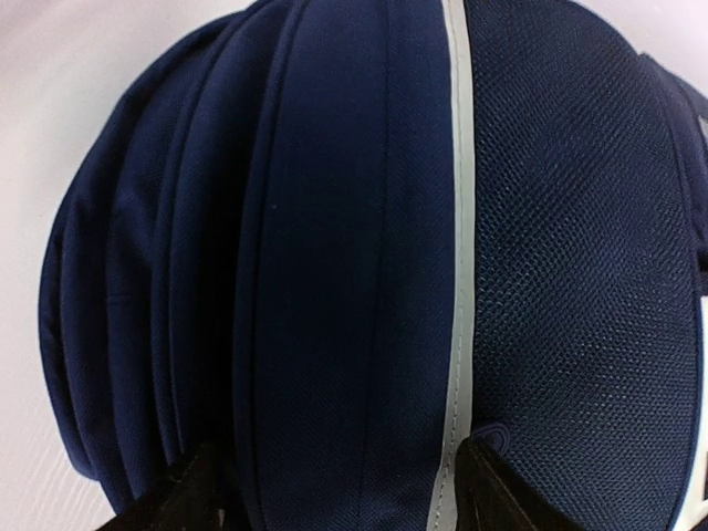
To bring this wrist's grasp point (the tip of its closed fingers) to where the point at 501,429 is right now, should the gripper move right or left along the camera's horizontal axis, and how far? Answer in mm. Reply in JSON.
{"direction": "right", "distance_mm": 39}

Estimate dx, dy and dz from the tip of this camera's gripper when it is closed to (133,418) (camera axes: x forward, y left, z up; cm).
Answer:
(0.7, 6.9, 0.3)

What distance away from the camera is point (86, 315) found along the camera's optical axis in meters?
0.113

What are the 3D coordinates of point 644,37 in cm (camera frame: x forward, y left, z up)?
(28.8, -34.4, 26.4)

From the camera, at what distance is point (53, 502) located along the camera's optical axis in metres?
0.144

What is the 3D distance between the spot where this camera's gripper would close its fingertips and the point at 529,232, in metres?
0.077

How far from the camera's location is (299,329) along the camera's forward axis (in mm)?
85

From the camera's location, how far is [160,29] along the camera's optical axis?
0.213 metres

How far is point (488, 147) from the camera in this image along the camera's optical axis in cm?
9.9

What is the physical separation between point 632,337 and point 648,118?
8.1 cm

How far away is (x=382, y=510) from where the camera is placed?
3.40 inches

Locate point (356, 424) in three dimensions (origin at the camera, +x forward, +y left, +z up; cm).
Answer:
(8.7, -0.3, -3.8)

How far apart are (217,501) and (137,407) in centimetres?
4.0

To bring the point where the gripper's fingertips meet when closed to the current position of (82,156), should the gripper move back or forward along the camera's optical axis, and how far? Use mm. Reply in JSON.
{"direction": "forward", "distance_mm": 92}

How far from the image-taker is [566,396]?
3.53 inches

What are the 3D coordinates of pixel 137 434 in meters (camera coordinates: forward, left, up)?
(0.100, 0.066, -0.053)

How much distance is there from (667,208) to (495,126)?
68 mm

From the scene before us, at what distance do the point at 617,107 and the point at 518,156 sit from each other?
2.02 inches

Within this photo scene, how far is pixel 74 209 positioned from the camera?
0.379 feet

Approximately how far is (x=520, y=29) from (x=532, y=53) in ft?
0.037

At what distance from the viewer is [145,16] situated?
212 mm

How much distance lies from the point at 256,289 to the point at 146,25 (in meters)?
0.251
